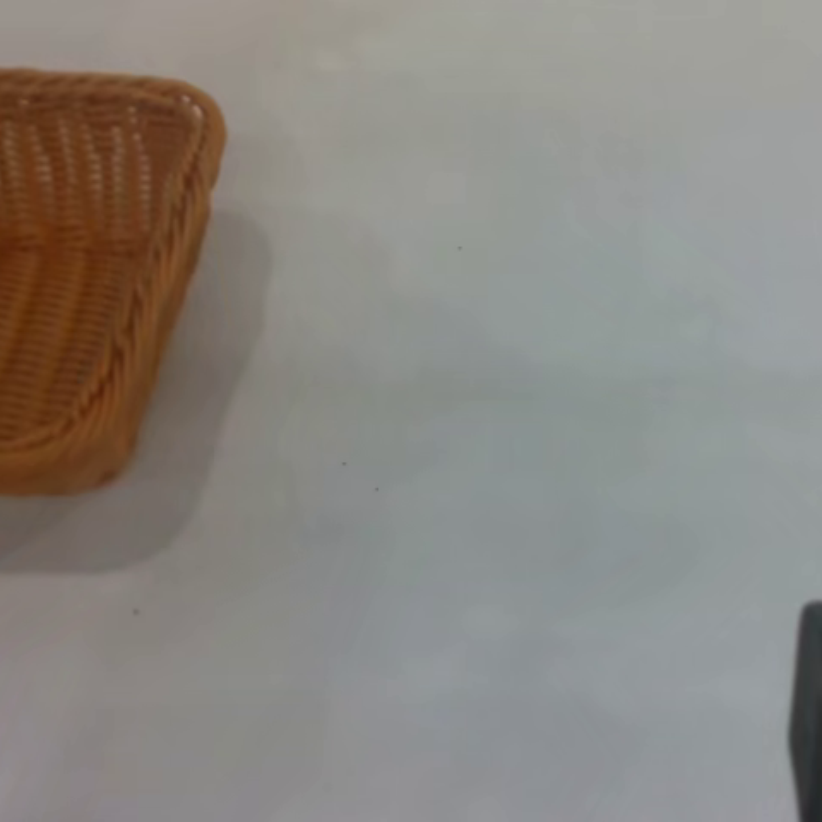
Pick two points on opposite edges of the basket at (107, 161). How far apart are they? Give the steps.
Physical size ≈ 18.1 cm
Opposite edges: (110, 76), (110, 476)
Size in the image = 476 - 76 = 400 px
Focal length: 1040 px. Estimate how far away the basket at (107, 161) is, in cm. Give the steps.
Depth = focal length * physical size / size in the image = 1040 * 18.1 / 400 = 47.1 cm
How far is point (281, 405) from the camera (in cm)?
49.0
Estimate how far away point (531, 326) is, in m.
0.519
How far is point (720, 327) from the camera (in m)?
0.523
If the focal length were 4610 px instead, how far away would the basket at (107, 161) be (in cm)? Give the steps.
Depth = focal length * physical size / size in the image = 4610 * 18.1 / 400 = 208.6 cm
